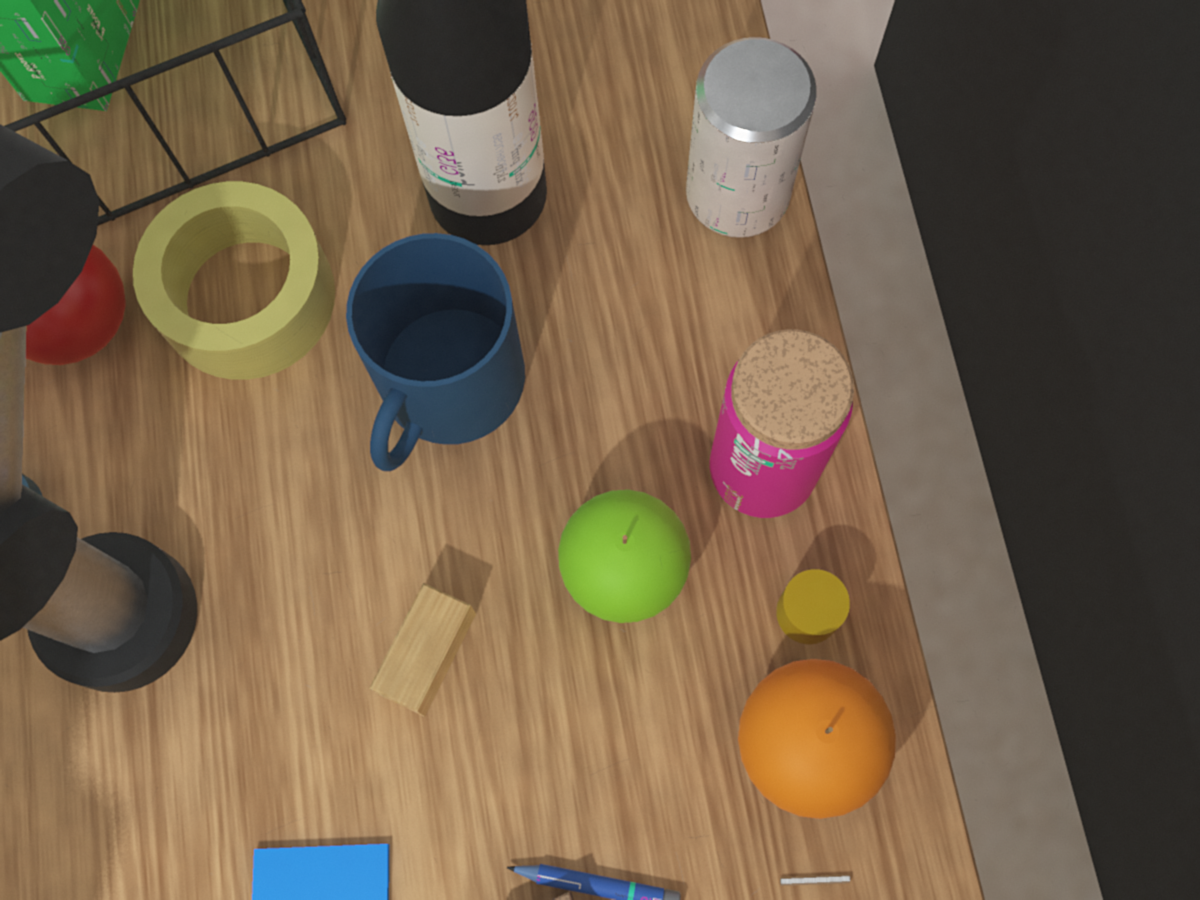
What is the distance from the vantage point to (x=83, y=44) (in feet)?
2.651

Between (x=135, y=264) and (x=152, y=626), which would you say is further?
(x=135, y=264)

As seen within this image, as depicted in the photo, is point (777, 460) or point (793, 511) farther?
point (793, 511)

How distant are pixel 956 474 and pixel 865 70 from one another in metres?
0.520

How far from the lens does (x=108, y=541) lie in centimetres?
73.0

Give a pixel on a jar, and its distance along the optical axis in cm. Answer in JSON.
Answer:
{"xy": [780, 422], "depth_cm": 62.9}

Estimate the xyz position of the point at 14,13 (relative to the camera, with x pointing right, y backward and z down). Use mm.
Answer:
(-340, -756, -253)

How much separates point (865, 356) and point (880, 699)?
856mm

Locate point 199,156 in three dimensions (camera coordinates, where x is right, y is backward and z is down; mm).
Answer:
(-258, -841, -189)

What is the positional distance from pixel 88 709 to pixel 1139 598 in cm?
83.1

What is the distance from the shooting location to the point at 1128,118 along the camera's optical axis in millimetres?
978

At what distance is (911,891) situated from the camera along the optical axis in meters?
0.702

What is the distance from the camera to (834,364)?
0.638m

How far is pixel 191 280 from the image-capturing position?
814mm

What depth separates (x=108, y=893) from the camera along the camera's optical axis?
70.8 centimetres

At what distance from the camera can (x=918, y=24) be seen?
4.621 feet

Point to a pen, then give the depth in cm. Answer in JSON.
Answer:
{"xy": [593, 883], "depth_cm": 69.6}

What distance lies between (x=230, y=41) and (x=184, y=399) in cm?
21.3
